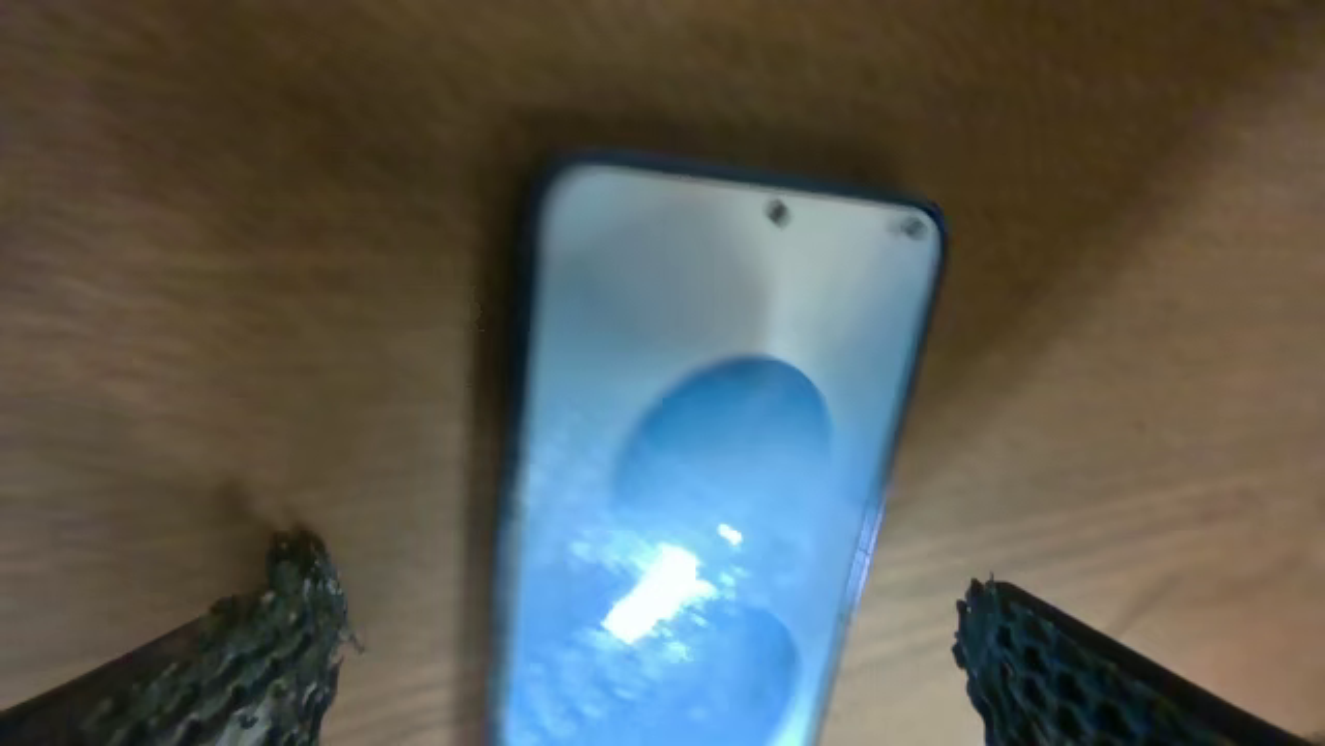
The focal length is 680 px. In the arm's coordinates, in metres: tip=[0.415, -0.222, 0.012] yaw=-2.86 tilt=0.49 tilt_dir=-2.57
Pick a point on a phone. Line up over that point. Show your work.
Phone: at (729, 289)
Where the gripper would land: (601, 538)
Gap right in the picture ≈ 0.021 m
Gap up in the picture ≈ 0.041 m
Picture right, in the arm's axes = (cos(yaw), sin(yaw)) = (cos(-2.86), sin(-2.86)) = (-0.961, -0.278)
Picture up, in the arm's axes = (-sin(yaw), cos(yaw)) = (0.278, -0.961)
Move = gap right * picture right + gap up * picture up = 0.021 * (-0.961, -0.278) + 0.041 * (0.278, -0.961) = (-0.009, -0.045) m
Target = tip + move = (0.415, -0.222) + (-0.009, -0.045) = (0.406, -0.267) m
Length of the move = sqrt((-0.009)^2 + (-0.045)^2) = 0.046 m
Lined up already (within 0.02 m)? 0.046 >= 0.02, so no
